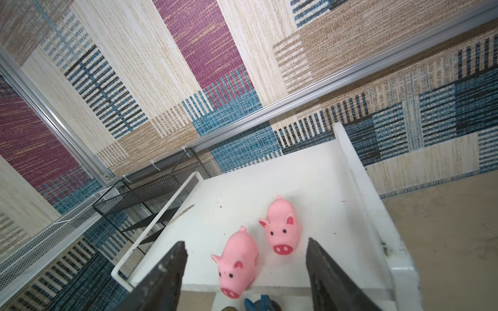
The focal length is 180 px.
Prompt: How far must the fingertips go to be at the pink pig @ (236,262), in centimeters? Format: JSON
Response: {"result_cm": 5.3}

